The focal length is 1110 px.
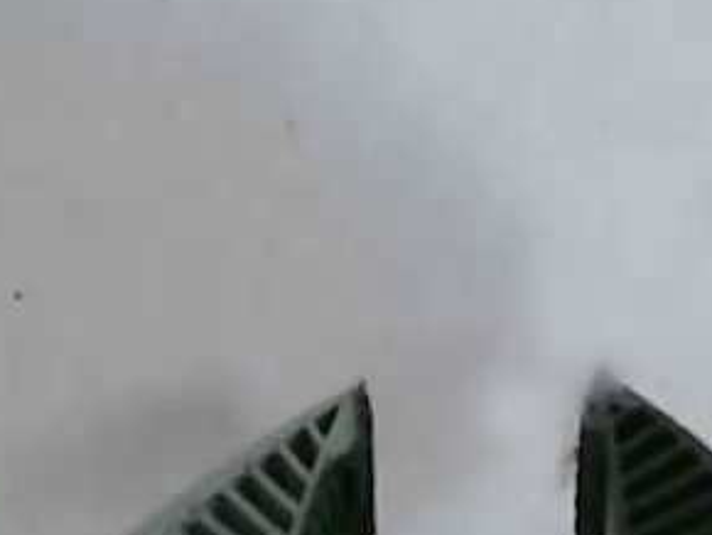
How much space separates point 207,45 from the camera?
0.152 metres

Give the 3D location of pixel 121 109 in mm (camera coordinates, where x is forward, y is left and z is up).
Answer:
(153, 32, 22)

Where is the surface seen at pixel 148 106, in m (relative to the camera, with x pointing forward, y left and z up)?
(0.153, 0.028, 0.022)

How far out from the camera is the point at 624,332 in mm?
158

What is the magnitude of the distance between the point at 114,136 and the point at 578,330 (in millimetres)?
70

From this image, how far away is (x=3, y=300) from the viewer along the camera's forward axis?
15.4 cm

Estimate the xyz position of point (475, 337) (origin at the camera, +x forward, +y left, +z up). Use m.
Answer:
(0.157, -0.017, -0.010)

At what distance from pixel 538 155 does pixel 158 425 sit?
0.212 ft

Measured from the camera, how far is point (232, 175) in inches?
6.05

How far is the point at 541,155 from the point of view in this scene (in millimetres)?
155

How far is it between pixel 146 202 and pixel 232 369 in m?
0.026

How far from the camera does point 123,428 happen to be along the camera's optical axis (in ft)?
0.512

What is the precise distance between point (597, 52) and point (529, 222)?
0.026m

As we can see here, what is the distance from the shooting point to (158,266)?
0.154 metres

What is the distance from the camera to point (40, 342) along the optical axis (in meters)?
0.155

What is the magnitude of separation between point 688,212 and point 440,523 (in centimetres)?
5.7

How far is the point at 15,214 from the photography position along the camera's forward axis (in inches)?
6.04

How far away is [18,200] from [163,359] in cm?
2.9
